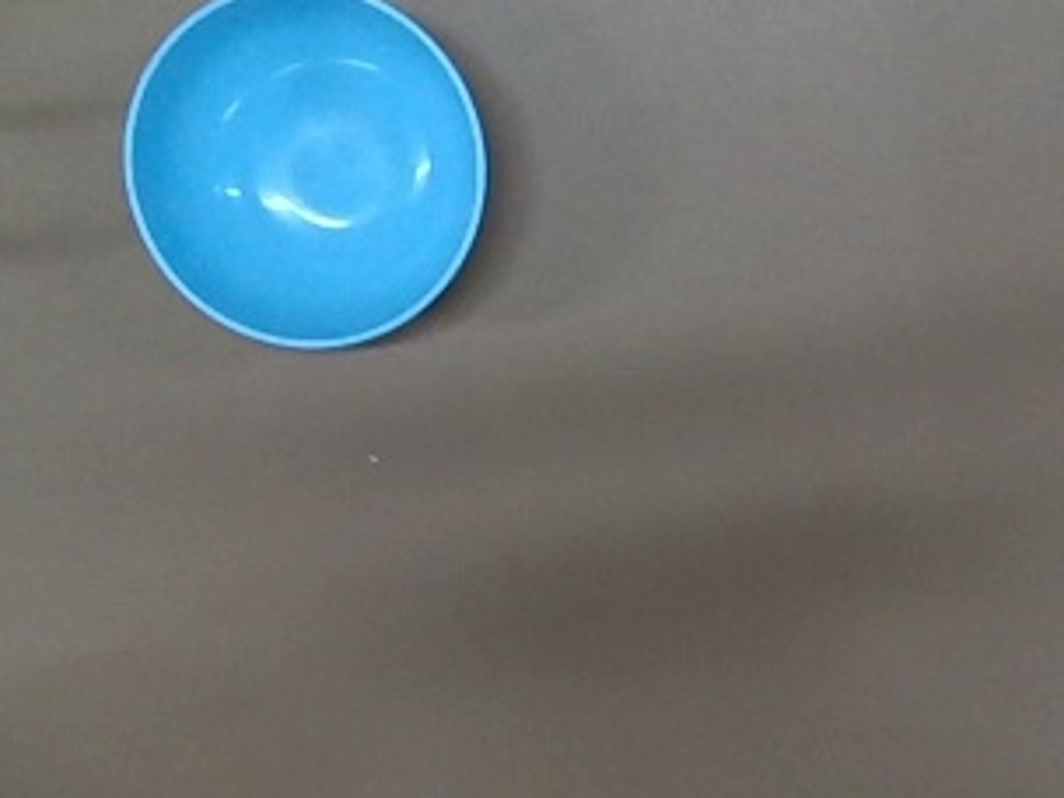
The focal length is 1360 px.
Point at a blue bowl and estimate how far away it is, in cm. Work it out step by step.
Position in the image: (302, 127)
Endpoints: (127, 166), (484, 166)
Size in the image = 484 - 127 = 357 px
Physical size: about 13.2 cm
Depth = focal length * physical size / size in the image = 1360 * 13.2 / 357 = 50.3 cm
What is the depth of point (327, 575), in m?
0.582
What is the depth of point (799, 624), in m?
0.579
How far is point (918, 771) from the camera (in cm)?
59.0
